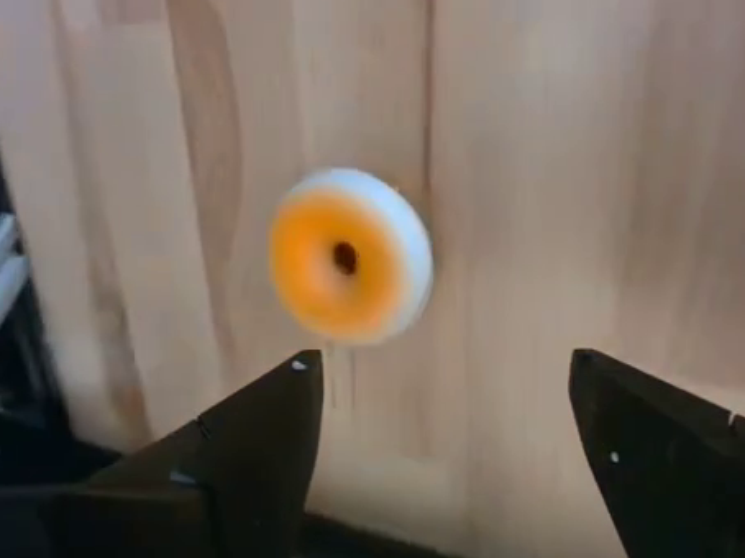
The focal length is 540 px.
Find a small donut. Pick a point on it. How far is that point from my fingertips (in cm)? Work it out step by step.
Where the fingertips would meet: at (459, 380), depth ≈ 10.9 cm
Small donut: at (350, 248), depth ≈ 15.5 cm
Ahead = object depth - fingertip depth = 15.5 - 10.9 = 4.6 cm
Right of the fingertips ≈ -2.7 cm
Down from the fingertips ≈ -3.0 cm
Total distance = √(ahead² + right² + down²) = √(4.6² + (-2.7)² + (-3.0)²) = 6.1 cm
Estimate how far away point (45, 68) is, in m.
0.186
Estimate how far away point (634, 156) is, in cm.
12.2
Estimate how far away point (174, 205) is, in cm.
18.4
